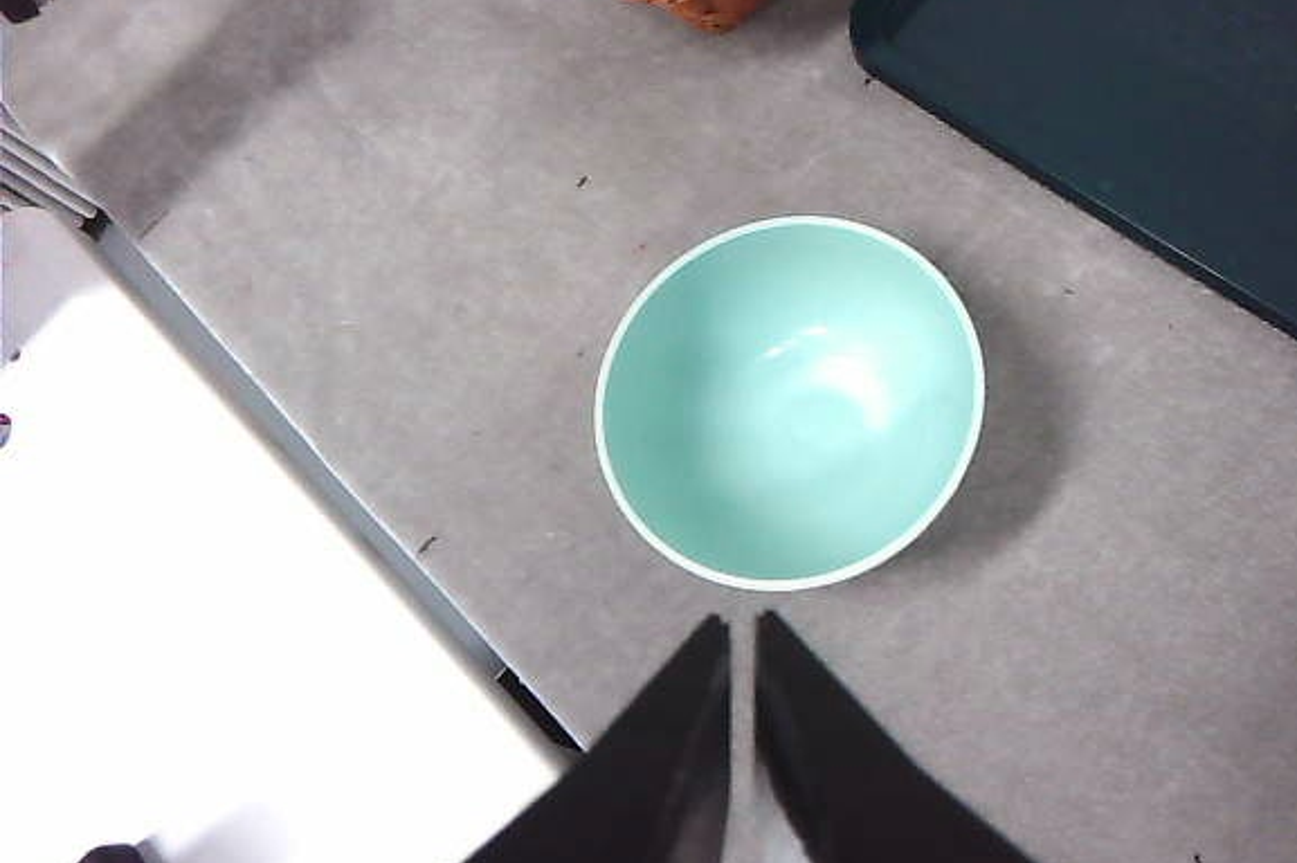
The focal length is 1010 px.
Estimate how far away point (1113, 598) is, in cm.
31.5
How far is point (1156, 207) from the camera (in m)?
0.35
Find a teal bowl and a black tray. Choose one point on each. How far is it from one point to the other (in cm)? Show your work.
Teal bowl: at (792, 394), depth: about 35.8 cm
Black tray: at (1196, 48), depth: about 36.6 cm
Difference in the image plane: about 19.1 cm
Depth difference = 36.6 - 35.8 = 0.8 cm
Distance = sqrt(difference in the image plane^2 + depth difference^2) = sqrt(19.1^2 + 0.8^2) = 19.1 cm
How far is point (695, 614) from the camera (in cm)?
34.7
